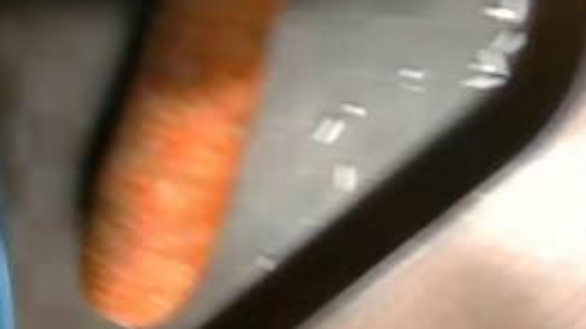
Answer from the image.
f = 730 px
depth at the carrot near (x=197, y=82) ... 140mm.
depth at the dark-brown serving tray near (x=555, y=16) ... 157mm.
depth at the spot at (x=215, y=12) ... 137mm.
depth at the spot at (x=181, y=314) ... 183mm.
